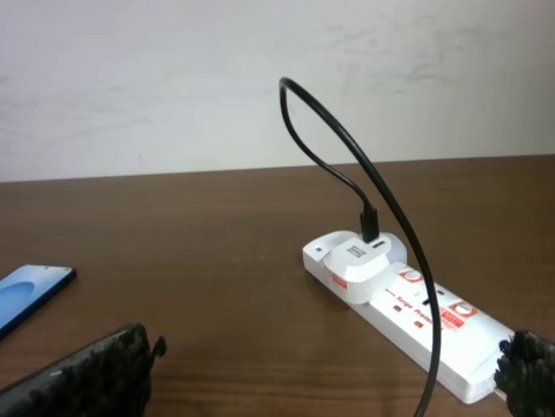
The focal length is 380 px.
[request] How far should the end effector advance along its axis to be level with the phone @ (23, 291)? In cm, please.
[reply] 23.6 cm more.
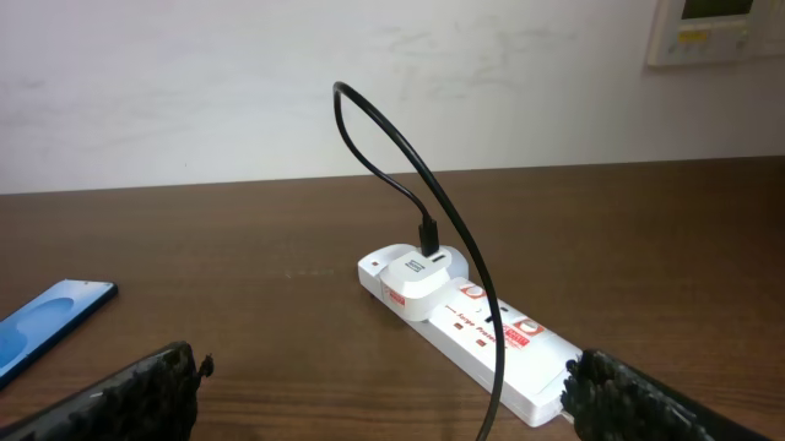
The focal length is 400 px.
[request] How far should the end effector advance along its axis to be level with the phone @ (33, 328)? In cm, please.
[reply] 20.9 cm more.
